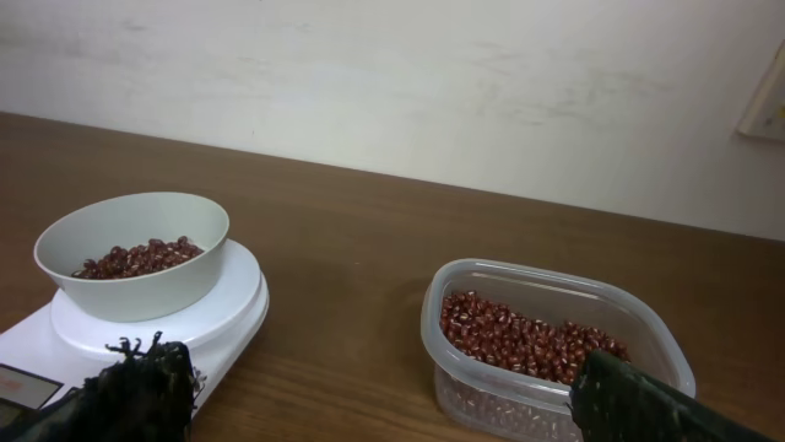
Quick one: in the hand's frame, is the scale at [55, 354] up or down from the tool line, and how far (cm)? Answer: Shift 11.8 centimetres down.
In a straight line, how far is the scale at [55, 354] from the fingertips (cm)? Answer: Distance from the fingertips to the scale at [55, 354]: 28.1 centimetres.
